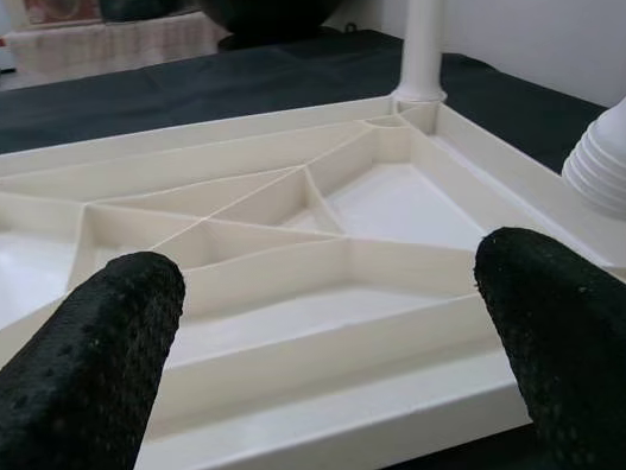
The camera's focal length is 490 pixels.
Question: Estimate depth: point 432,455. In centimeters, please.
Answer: 17.5 cm.

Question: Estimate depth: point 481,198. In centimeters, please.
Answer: 30.2 cm.

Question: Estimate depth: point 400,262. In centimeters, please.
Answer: 24.3 cm.

